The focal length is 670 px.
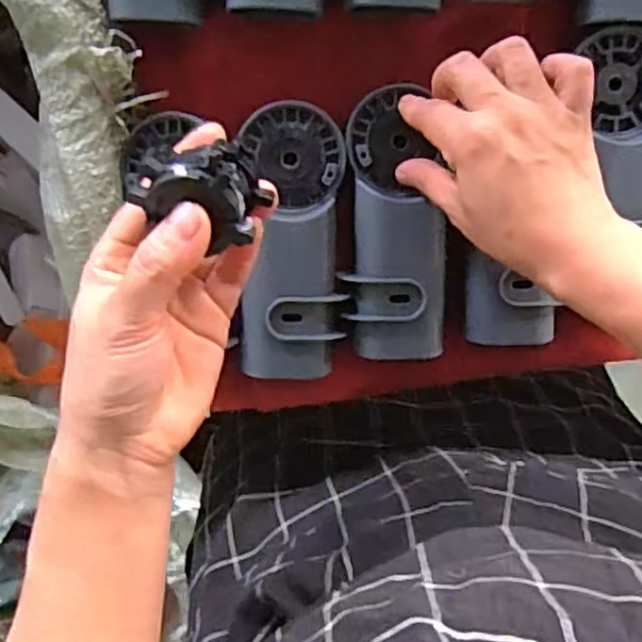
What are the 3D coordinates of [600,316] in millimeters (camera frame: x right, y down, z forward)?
(127, -3, 308)

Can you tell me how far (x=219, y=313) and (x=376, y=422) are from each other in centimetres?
23.8

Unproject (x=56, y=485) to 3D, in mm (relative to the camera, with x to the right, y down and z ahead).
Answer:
(-107, 65, 282)

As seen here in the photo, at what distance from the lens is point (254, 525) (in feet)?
1.48

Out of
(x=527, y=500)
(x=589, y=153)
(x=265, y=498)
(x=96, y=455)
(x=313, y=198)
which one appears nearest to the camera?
(x=96, y=455)

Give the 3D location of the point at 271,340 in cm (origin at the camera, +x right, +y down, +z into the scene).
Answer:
(-2.9, 1.0, 40.2)

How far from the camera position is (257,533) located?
44.6 cm

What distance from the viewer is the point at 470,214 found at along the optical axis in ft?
1.09

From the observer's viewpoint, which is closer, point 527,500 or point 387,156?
point 527,500

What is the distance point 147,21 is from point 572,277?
26.9 cm

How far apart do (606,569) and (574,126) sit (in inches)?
7.74

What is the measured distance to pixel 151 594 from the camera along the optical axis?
306mm

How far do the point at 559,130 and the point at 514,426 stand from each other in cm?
25.9

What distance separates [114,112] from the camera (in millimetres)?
381

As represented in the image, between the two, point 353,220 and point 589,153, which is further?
point 353,220

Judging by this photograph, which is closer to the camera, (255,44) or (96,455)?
(96,455)

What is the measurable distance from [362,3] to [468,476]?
0.27 m

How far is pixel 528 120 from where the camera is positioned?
31.5 centimetres

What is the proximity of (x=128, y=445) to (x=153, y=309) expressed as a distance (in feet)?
0.19

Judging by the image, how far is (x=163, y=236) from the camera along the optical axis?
255 mm

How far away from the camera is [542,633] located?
19.7 centimetres

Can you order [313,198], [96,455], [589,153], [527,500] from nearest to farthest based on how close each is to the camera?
[96,455], [589,153], [527,500], [313,198]

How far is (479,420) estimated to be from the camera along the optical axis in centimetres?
51.7
